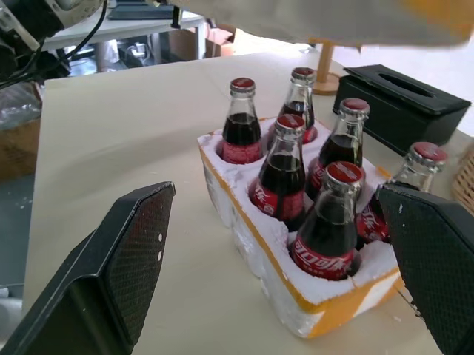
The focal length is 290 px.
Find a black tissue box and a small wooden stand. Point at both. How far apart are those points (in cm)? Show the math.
Black tissue box: pixel (404, 99), depth ≈ 50.0 cm
Small wooden stand: pixel (324, 67), depth ≈ 73.8 cm
Difference across the image ≈ 15.9 cm
Depth difference = 73.8 - 50.0 = 23.8 cm
Total distance = √(difference across the image² + depth difference²) = √(15.9² + 23.8²) = 28.6 cm
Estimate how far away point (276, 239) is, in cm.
26.6
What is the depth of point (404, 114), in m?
0.50
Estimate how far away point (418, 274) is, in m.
0.08
